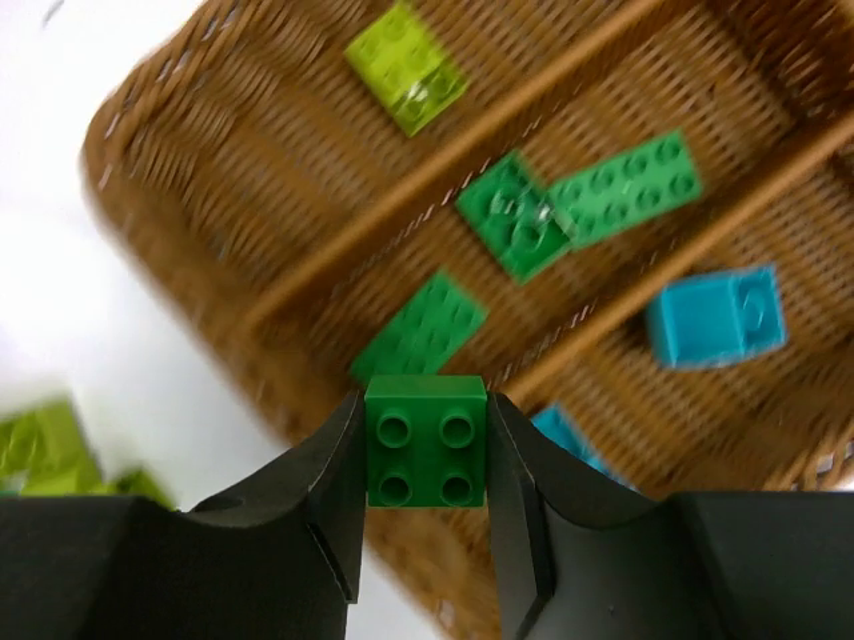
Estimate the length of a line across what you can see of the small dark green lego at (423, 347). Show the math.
Real size ≈ 3.2 cm
Opposite edges: (392, 318), (443, 366)
Size in pixels = sqrt((443 - 392)^2 + (366 - 318)^2) = 70 px
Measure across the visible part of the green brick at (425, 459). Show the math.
Real size ≈ 3.3 cm
Opposite edges: (425, 376), (425, 507)
Size in pixels = 507 - 376 = 131 px
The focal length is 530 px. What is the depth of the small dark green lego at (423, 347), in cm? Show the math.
Depth = focal length * real size / size in pixels = 530 * 3.2 / 70 = 24.2 cm
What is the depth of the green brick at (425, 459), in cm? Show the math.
Depth = focal length * real size / size in pixels = 530 * 3.3 / 131 = 13.4 cm
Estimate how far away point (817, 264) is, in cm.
24.7
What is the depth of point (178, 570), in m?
0.042
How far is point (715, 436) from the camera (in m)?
0.249
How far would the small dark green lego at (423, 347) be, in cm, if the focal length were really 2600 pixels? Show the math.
Depth = focal length * real size / size in pixels = 2600 * 3.2 / 70 = 118.9 cm
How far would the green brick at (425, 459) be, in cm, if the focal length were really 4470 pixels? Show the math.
Depth = focal length * real size / size in pixels = 4470 * 3.3 / 131 = 112.6 cm
